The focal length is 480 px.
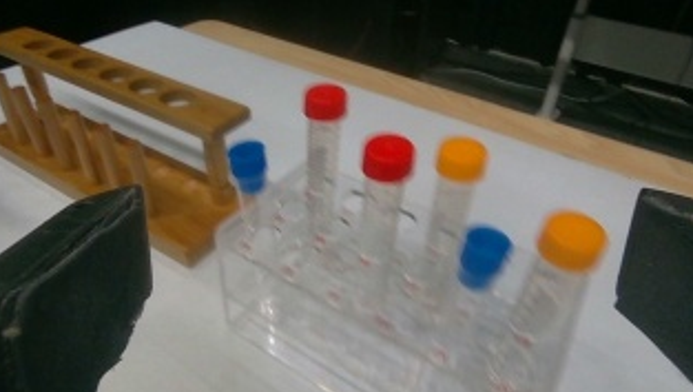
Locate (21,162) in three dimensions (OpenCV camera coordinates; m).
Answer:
(-0.253, -0.026, 0.364)

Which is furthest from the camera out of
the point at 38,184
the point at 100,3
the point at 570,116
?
the point at 570,116

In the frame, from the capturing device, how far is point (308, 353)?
0.260m

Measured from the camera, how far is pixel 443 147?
0.205 meters

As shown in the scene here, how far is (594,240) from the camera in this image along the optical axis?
0.536 ft

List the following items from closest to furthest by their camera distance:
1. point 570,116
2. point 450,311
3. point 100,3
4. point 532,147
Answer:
point 450,311 → point 532,147 → point 100,3 → point 570,116

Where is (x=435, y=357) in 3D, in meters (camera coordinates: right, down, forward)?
(0.033, 0.061, 0.184)

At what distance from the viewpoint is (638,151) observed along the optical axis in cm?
47.9

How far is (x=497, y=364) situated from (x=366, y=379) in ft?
0.284

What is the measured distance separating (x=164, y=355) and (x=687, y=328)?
0.789ft

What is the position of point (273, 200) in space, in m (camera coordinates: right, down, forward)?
(-0.038, 0.002, 0.248)

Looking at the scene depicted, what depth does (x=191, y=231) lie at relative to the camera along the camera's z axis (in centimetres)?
30.7

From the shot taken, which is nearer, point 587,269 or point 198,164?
point 587,269

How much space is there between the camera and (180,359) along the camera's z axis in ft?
0.829

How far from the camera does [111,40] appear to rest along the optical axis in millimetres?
582

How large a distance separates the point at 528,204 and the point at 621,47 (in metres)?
1.487

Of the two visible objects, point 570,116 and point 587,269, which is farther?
point 570,116

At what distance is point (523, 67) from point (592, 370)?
209.0 centimetres

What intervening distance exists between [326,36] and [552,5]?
3.362 ft

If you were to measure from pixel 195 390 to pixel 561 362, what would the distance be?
0.553ft

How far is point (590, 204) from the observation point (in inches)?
14.78

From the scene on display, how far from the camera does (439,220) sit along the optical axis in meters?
0.223

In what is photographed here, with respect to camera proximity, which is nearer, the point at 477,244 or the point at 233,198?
the point at 477,244
